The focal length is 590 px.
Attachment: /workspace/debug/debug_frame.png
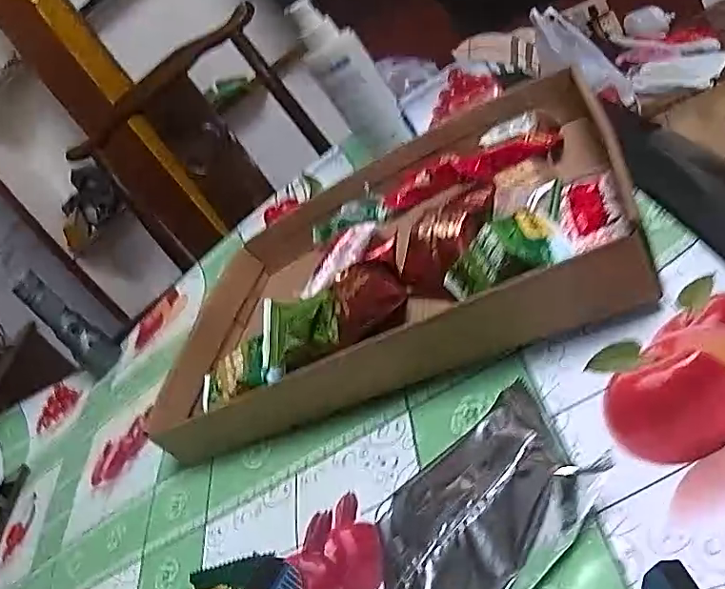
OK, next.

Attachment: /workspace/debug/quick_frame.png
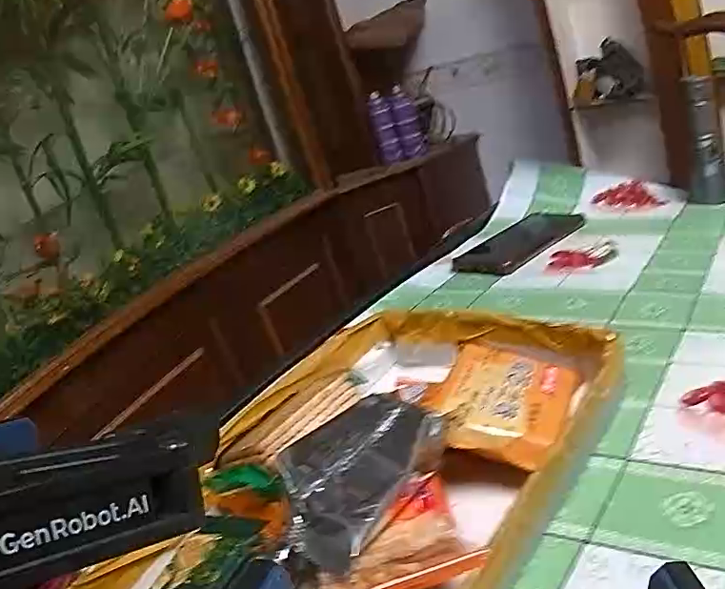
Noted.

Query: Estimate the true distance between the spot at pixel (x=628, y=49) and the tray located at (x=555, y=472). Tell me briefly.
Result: Around 159.4 centimeters, point to point.
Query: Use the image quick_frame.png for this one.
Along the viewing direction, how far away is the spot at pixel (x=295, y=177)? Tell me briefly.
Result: Roughly 153.6 centimeters from the viewpoint.
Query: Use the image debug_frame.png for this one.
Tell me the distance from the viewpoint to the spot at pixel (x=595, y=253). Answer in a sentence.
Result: That's 20.6 centimeters.
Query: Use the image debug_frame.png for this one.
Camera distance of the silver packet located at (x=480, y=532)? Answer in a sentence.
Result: It's about 17.5 centimeters away.
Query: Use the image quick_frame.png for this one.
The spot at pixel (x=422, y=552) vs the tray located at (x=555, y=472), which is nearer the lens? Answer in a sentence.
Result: The spot at pixel (x=422, y=552) sits closer.
